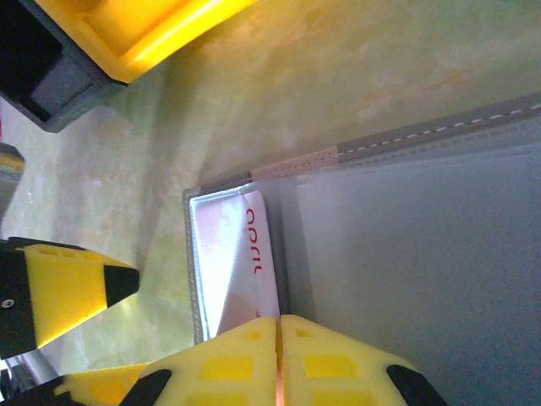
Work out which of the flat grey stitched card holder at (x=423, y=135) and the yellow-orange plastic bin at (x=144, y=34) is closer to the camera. the flat grey stitched card holder
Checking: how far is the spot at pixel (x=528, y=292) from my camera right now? ~2.9 inches
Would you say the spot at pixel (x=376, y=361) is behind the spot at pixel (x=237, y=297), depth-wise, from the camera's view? no
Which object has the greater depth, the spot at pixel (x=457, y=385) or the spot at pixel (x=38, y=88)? the spot at pixel (x=38, y=88)
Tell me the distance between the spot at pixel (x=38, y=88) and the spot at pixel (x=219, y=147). ~5.2 inches
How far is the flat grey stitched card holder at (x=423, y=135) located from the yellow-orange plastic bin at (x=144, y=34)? ~4.2 inches
